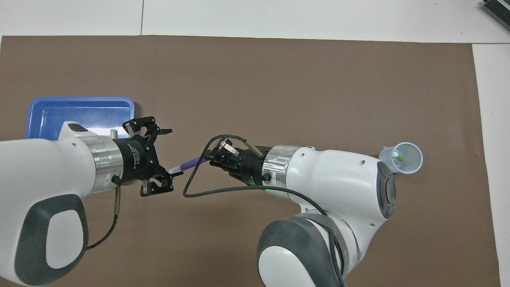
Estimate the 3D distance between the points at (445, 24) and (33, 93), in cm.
140.6
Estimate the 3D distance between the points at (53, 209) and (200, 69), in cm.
68.5
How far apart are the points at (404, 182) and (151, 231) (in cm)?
80.8
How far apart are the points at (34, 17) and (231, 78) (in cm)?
71.3
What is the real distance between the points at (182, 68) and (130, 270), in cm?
65.3
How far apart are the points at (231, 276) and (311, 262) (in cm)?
60.6
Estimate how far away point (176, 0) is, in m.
0.950
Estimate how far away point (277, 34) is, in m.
0.938
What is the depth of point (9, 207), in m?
0.297
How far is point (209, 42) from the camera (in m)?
0.929
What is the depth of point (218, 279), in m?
0.821
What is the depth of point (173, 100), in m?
0.898
